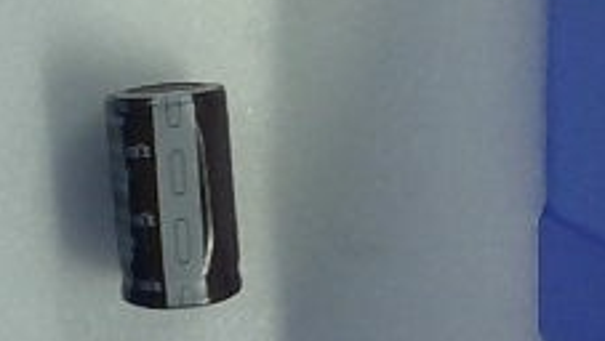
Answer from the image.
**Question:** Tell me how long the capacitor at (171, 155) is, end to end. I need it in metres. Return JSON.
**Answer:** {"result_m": 0.056}

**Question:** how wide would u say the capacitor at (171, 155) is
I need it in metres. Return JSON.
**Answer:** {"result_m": 0.029}

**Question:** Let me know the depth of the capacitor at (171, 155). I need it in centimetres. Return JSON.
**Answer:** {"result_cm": 30.3}

